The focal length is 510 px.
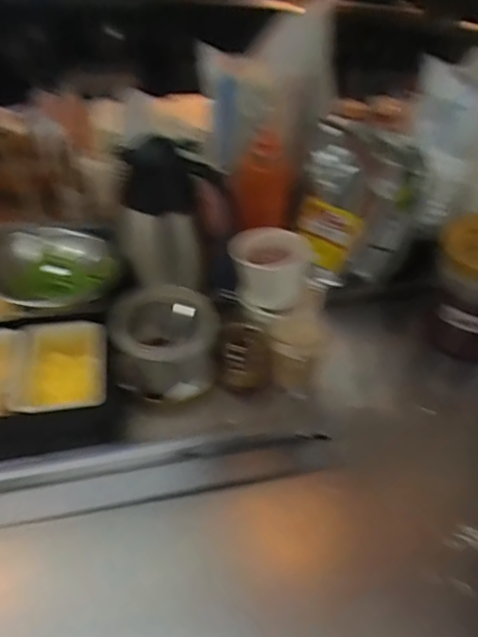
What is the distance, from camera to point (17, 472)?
2.067 ft

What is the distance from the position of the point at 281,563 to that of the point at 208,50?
0.948m

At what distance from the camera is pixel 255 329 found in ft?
2.237

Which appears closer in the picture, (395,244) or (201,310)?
(201,310)

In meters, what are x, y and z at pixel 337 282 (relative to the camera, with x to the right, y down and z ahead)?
(0.158, -0.057, 0.817)

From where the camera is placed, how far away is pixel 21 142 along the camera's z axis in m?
0.653

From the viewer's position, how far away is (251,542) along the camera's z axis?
3.430 feet

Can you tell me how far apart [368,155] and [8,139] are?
475 mm

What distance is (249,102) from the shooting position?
27.34 inches

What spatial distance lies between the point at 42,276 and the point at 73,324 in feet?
0.313

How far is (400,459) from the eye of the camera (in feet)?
2.973

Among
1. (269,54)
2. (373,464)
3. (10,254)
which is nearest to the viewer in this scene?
(10,254)

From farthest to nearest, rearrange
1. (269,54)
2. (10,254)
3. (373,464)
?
(373,464) > (269,54) > (10,254)

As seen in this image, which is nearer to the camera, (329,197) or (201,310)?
(201,310)

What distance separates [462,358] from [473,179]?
25.6cm

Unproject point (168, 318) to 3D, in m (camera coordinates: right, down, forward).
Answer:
(-0.098, 0.001, 0.707)

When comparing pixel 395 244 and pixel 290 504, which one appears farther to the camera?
pixel 290 504

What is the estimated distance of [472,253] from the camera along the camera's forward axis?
0.711 meters

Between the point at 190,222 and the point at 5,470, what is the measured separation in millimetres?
398

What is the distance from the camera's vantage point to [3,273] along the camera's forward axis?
2.103 feet

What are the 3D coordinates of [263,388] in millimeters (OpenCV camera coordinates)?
(33, 96, 697)

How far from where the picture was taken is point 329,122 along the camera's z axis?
2.319 feet

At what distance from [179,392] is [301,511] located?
49.0 cm
